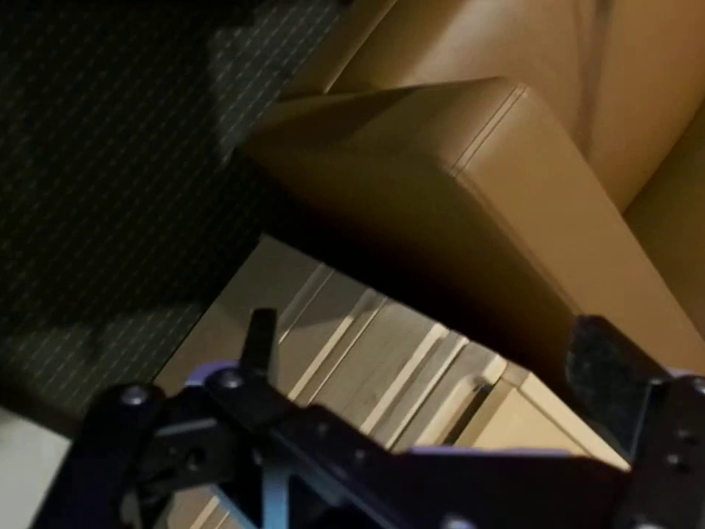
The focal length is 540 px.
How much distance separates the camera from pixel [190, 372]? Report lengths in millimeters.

Depth: 893 mm.

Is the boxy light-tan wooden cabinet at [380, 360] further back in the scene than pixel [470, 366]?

Yes.

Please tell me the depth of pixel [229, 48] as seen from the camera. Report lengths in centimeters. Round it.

Close to 97 cm.

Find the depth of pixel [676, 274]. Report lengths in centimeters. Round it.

88 cm, roughly.

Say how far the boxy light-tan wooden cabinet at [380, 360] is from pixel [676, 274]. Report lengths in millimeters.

Best guess: 578 mm.

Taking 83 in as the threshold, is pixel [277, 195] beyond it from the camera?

No.

